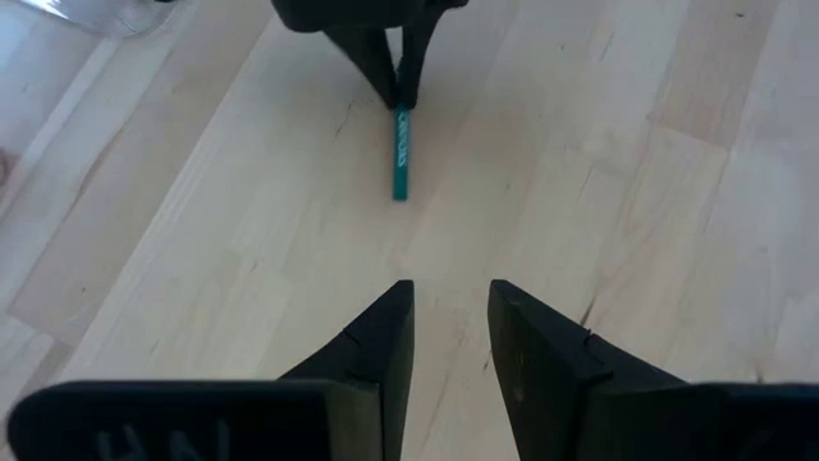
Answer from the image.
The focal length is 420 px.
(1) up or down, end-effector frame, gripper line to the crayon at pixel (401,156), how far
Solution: Up: 17 mm.
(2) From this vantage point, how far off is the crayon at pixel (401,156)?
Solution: Approximately 235 mm.
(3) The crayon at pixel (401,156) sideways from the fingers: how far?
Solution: Left: 18 mm.
